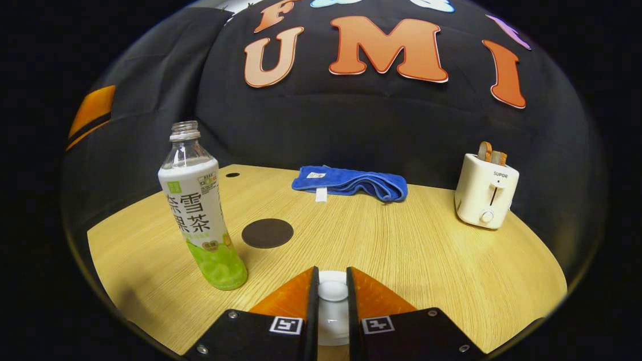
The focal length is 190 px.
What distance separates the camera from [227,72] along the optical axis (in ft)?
1.947

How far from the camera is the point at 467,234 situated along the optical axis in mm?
249

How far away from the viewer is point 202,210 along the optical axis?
0.383 feet

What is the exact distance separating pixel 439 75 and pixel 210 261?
61.7cm

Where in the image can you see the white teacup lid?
(332,322)

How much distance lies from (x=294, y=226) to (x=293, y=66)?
557mm

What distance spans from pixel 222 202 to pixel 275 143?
32.0 cm

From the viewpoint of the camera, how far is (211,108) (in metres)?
0.685

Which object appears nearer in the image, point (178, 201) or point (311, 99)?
point (178, 201)

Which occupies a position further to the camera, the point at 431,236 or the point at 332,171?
the point at 332,171

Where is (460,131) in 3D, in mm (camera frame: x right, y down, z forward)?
(377, -161, 373)

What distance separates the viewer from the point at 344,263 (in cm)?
21.6

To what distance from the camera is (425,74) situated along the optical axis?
34.9 cm

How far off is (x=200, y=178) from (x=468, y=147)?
1.886 feet

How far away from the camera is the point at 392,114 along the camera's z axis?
443mm

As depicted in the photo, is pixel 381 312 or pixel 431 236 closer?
pixel 381 312

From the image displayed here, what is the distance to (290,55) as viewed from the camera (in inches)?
18.87

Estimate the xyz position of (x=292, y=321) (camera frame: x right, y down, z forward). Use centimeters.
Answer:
(-1.5, 7.6, 6.1)
